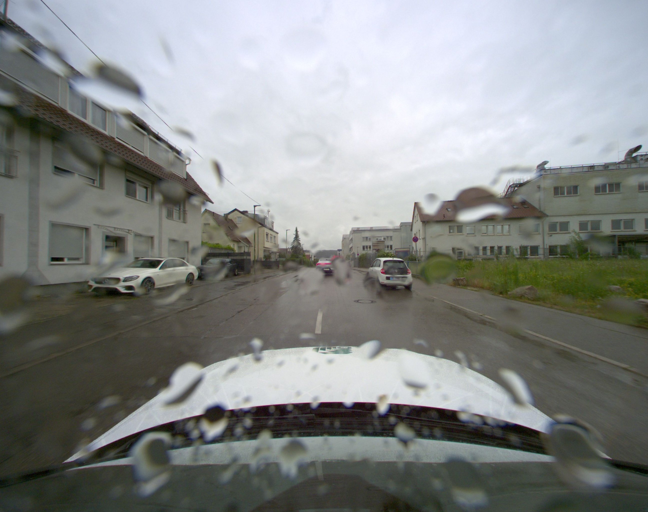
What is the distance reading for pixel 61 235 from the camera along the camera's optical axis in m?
9.40

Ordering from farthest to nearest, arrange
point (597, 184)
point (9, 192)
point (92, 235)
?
point (597, 184), point (92, 235), point (9, 192)

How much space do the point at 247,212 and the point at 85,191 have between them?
3232 cm

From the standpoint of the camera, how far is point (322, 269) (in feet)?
67.3

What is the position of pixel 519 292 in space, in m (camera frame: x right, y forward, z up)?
(6.75, 8.59, -1.33)

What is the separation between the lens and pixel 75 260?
32.7 feet

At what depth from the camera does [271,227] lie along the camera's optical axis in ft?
149

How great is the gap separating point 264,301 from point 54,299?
23.2ft

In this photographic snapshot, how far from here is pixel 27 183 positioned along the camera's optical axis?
8241 mm

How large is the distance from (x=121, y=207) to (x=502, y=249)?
36106 mm

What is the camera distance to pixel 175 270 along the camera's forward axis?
37.1ft

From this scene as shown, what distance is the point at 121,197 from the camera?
39.3 ft

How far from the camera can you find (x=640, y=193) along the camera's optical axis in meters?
31.2

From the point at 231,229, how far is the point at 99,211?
23214mm

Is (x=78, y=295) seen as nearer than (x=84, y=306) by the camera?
No

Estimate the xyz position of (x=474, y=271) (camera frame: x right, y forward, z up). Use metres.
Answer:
(8.59, 14.28, -1.01)

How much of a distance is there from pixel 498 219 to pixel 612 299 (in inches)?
1304

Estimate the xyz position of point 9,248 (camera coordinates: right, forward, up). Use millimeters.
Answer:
(-10172, 7733, 191)

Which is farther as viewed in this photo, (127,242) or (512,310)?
(127,242)

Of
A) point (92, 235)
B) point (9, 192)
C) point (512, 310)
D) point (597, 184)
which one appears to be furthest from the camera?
point (597, 184)

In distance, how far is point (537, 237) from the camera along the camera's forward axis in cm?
3353

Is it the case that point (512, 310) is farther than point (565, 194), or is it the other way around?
point (565, 194)

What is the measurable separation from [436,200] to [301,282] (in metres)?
35.5
